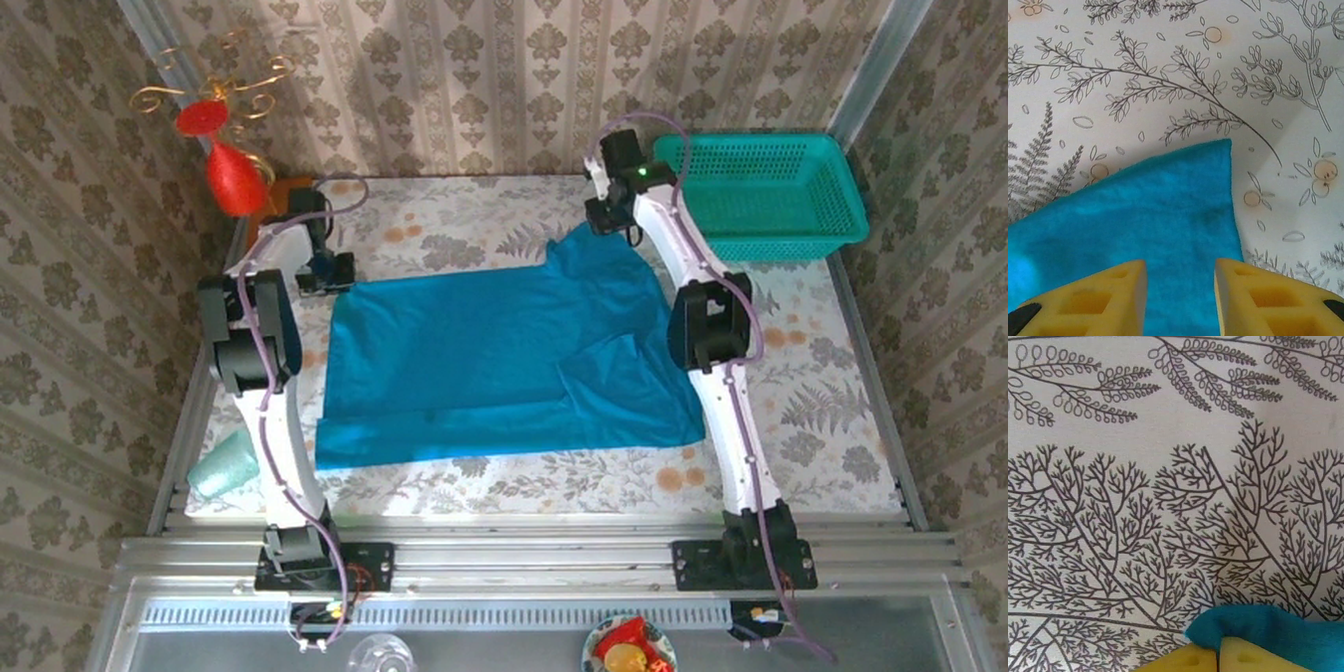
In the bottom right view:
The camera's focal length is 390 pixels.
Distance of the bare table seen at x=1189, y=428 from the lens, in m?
0.086 m.

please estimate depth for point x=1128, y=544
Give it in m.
0.092 m.

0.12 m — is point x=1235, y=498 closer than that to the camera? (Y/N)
Y.

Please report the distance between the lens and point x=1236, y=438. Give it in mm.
86 mm.

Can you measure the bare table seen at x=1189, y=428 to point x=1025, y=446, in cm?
3.7 cm.

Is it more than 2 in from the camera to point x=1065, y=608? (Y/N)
Y.

